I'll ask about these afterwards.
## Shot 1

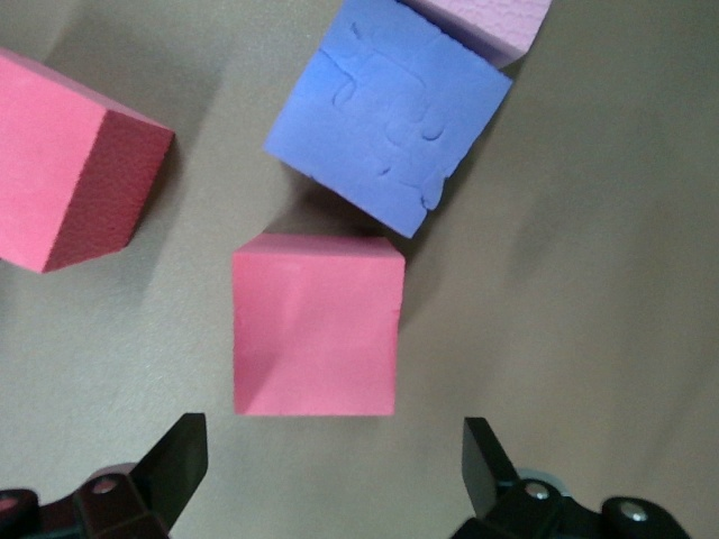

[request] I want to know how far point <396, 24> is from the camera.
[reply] 5.3 inches
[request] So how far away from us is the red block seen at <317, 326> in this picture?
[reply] 6.1 inches
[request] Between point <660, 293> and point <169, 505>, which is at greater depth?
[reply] point <660, 293>
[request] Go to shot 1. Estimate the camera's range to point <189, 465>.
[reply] 5.4 inches
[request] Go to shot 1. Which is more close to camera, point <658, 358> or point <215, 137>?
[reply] point <215, 137>
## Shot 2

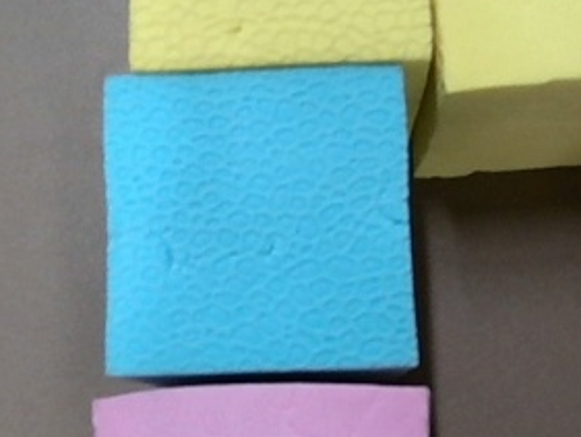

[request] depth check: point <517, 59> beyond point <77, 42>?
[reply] nope
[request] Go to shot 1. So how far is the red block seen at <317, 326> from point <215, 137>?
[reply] 4.0 inches
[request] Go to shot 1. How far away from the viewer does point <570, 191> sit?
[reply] 8.2 inches
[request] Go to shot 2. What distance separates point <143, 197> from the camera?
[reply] 6.1 inches
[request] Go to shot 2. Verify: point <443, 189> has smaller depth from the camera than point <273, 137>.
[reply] nope
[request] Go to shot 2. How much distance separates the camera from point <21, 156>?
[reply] 8.8 inches
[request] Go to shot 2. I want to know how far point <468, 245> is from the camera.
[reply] 8.3 inches
